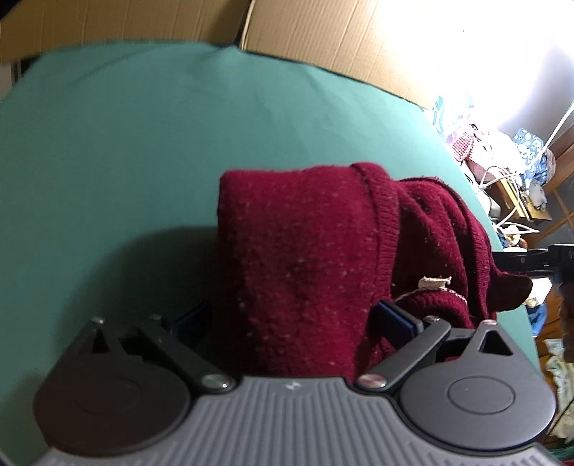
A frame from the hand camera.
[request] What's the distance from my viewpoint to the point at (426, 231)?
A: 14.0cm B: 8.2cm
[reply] A
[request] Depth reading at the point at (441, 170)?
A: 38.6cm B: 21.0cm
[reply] A
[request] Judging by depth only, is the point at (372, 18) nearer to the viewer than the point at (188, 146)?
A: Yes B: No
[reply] B
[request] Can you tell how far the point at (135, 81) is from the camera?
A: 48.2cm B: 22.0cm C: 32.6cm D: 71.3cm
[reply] B
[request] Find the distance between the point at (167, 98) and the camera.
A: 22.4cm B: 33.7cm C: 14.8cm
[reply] A
